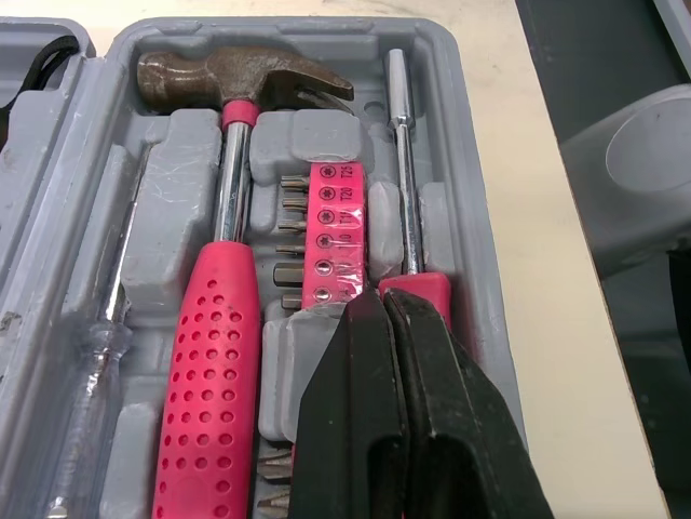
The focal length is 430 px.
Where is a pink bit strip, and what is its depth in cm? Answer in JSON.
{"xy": [332, 228], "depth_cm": 11.7}
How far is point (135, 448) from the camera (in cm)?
9.9
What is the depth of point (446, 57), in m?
0.142
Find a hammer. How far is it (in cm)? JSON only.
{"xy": [226, 315], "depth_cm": 10.5}
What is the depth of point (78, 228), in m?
0.114
